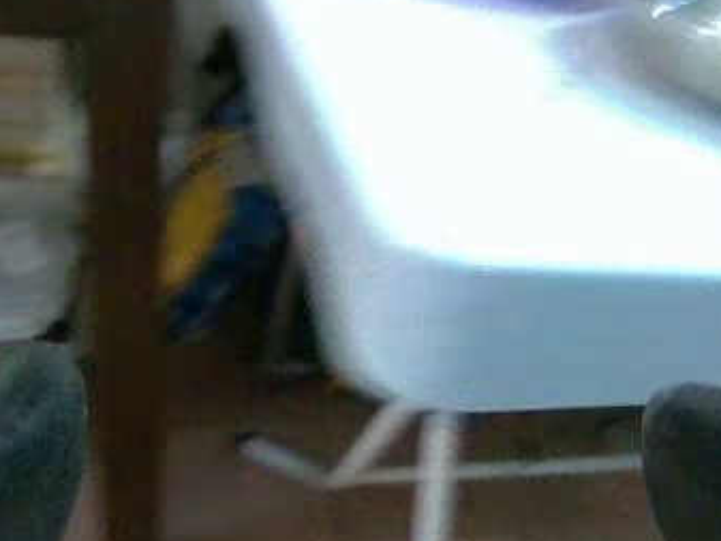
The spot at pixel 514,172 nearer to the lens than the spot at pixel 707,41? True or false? true
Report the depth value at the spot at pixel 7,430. 7 cm
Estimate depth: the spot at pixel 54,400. 9 cm
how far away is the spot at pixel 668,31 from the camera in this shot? 32 cm
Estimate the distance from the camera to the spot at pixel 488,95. 30 cm
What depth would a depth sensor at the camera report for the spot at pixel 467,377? 21 cm
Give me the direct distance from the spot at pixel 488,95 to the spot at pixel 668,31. 7 cm
